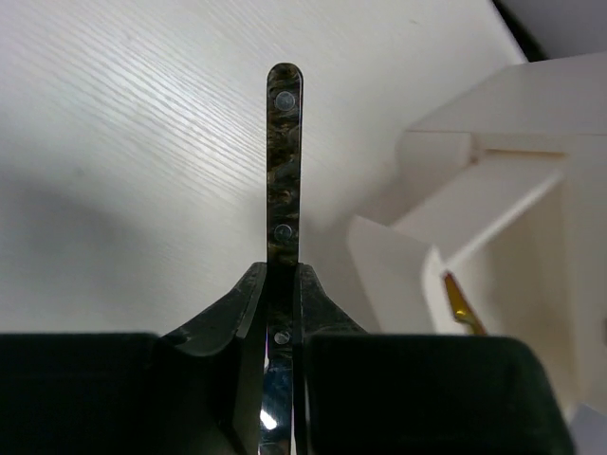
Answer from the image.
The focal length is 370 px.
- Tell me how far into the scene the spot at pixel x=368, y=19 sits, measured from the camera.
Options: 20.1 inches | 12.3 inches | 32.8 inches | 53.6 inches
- 12.3 inches
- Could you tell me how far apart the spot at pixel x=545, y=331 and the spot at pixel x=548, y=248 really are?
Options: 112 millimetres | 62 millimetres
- 112 millimetres
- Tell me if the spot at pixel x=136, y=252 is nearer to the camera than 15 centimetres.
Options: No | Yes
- No
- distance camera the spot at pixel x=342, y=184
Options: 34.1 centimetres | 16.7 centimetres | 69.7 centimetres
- 34.1 centimetres
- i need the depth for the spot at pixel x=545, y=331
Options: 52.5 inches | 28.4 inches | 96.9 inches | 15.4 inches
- 15.4 inches
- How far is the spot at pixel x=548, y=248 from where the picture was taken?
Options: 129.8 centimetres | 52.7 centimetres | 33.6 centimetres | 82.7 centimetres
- 33.6 centimetres
